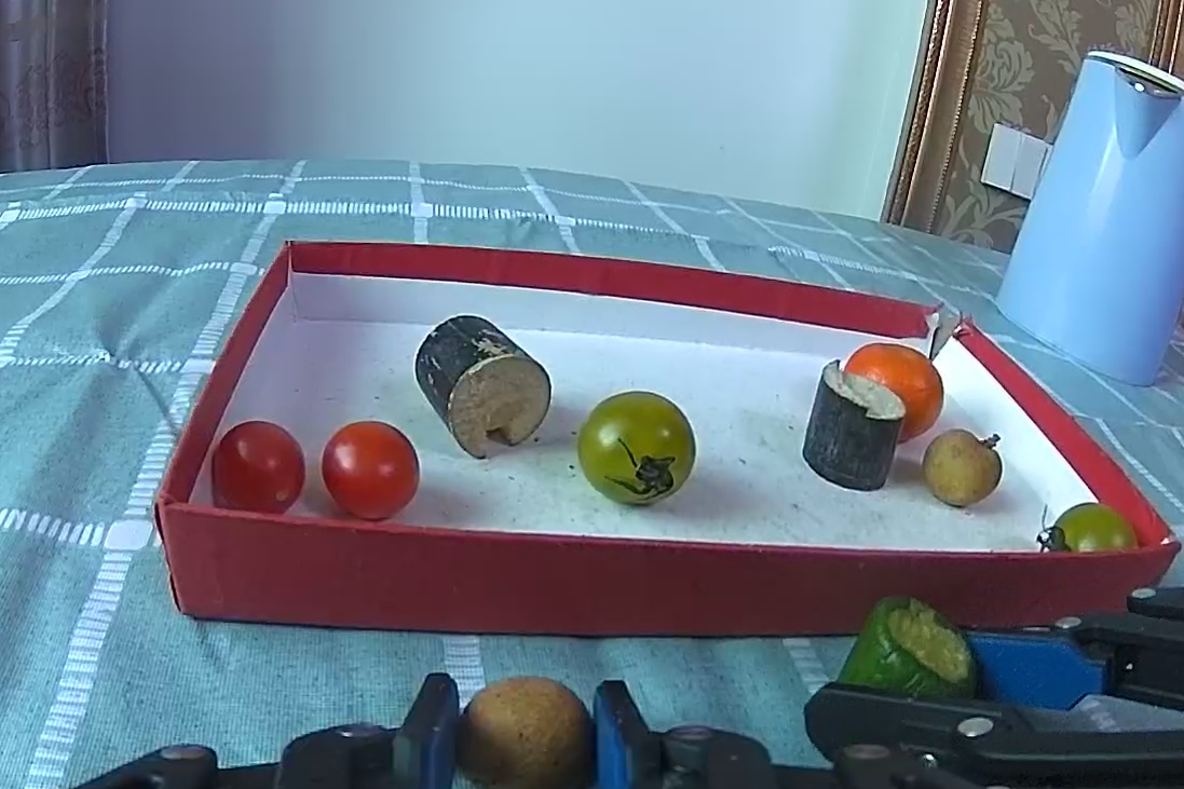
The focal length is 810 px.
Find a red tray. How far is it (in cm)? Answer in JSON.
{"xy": [501, 542], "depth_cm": 16.9}
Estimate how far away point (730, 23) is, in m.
0.95
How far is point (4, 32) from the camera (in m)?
0.81
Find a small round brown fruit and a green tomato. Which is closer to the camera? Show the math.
Small round brown fruit: at (526, 736), depth ≈ 13.6 cm
Green tomato: at (634, 445), depth ≈ 22.2 cm
Depths: 13.6 < 22.2
Closer: small round brown fruit
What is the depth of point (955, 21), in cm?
78.9
